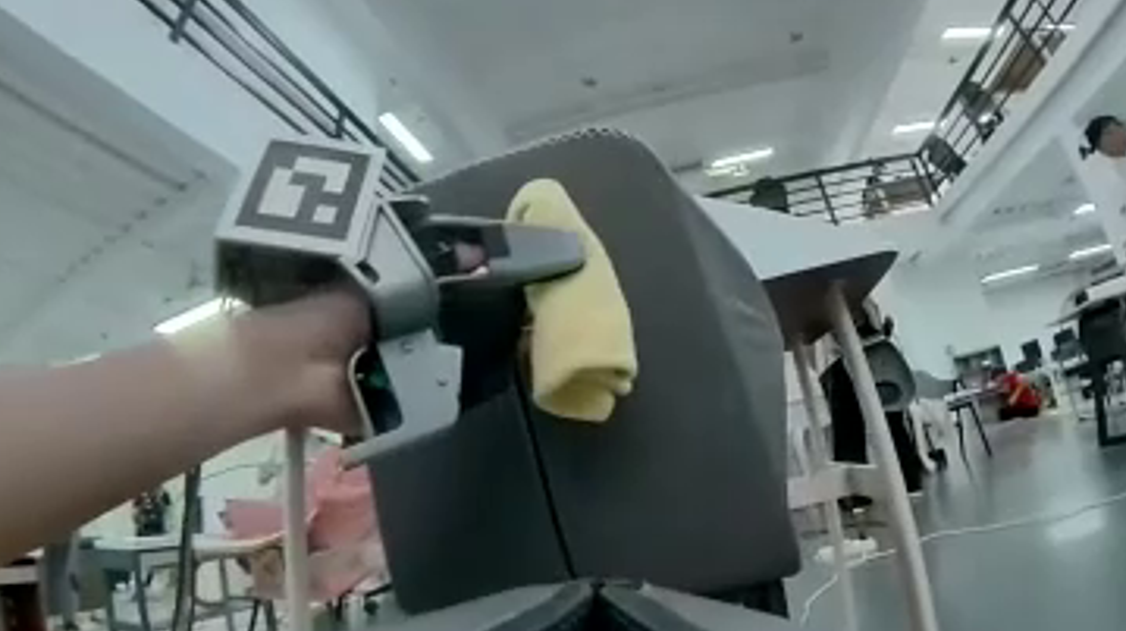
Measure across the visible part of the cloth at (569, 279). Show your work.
Actual size: about 16.4 cm
Edge pixels: (557, 180), (588, 423)
Apparent size = sqrt((588 - 557)^2 + (423 - 180)^2) = 245 px
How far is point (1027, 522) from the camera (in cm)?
137.0
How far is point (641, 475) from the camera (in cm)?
36.9
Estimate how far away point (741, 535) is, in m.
0.36
